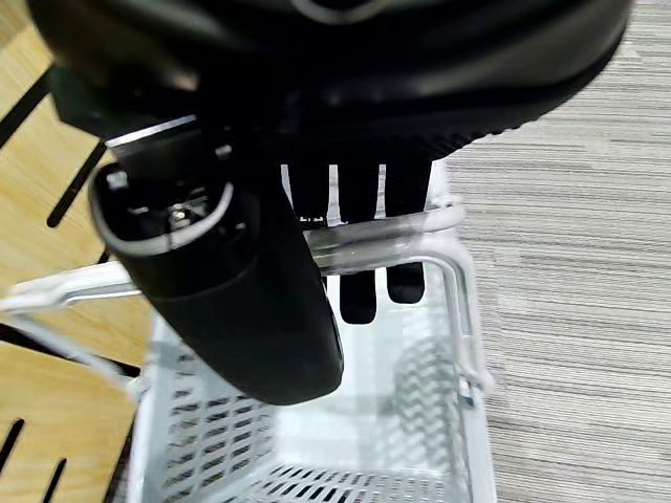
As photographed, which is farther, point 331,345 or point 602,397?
point 602,397

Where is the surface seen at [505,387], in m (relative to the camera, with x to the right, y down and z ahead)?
(0.298, 0.219, 0.549)

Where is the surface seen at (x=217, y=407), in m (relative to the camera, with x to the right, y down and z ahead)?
(-0.113, 0.142, 0.308)

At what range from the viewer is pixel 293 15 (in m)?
0.040

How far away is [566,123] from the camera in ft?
2.754

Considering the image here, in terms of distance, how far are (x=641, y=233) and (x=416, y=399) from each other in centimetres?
62.5

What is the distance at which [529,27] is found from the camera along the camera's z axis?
0.135 ft

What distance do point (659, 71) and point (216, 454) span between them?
1.412m

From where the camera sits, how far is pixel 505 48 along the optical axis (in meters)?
0.043

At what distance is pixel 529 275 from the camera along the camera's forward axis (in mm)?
642

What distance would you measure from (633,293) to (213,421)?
2.455 feet

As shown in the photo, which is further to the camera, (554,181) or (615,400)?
(554,181)

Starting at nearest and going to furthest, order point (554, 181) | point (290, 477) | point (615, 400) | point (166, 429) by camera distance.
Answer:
point (166, 429) < point (290, 477) < point (615, 400) < point (554, 181)

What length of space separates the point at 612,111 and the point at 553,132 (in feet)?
0.589

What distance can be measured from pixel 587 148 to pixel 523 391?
0.639 metres

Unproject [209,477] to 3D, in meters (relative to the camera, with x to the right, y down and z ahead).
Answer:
(-0.116, 0.201, 0.295)

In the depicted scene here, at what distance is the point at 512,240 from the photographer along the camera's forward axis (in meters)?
0.687

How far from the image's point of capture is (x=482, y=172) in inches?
31.31

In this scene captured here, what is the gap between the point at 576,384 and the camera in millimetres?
537

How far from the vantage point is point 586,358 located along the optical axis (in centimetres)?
55.3

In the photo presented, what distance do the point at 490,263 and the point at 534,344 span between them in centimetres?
17.6

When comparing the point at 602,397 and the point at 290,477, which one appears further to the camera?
the point at 602,397

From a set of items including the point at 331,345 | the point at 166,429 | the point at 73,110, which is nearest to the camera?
the point at 73,110
